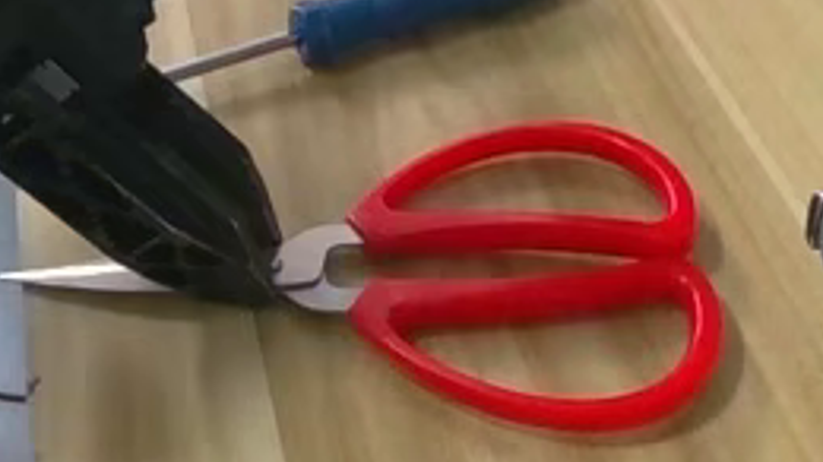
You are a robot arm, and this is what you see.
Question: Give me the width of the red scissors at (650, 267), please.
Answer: Around 3.1 in across.

